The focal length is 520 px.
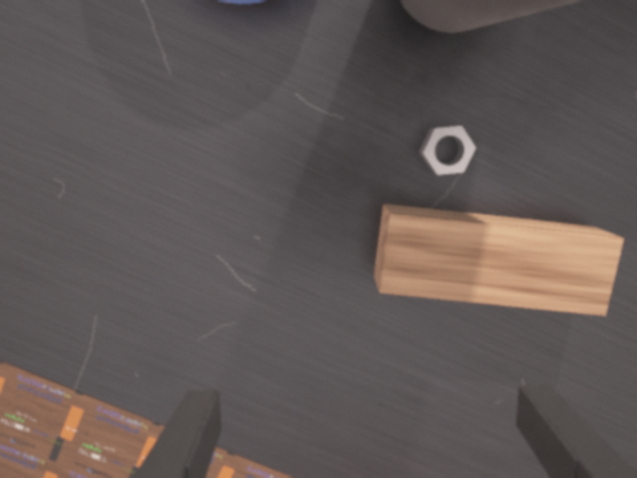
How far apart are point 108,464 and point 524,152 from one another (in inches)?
47.55

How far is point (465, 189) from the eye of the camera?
229 millimetres

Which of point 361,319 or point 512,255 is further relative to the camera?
point 361,319

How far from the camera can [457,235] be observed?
0.208 meters

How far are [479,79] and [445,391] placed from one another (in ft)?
0.480

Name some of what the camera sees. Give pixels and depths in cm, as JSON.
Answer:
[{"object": "nut", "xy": [462, 150], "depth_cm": 21.9}, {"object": "block", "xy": [495, 260], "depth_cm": 21.0}]

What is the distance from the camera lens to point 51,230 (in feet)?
0.775

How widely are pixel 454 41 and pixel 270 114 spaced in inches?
3.30

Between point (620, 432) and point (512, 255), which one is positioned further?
point (620, 432)

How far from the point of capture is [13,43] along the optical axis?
0.219 meters

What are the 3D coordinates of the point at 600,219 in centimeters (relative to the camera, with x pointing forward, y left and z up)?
(23.1, -12.8, 0.9)

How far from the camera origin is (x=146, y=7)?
21.5cm

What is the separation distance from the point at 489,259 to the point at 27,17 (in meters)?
0.215

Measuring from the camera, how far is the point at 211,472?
1.156 meters

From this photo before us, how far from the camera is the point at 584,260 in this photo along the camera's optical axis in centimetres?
21.0

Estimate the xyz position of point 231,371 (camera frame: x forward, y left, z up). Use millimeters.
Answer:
(250, 42, -64)

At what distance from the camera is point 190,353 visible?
0.248 metres
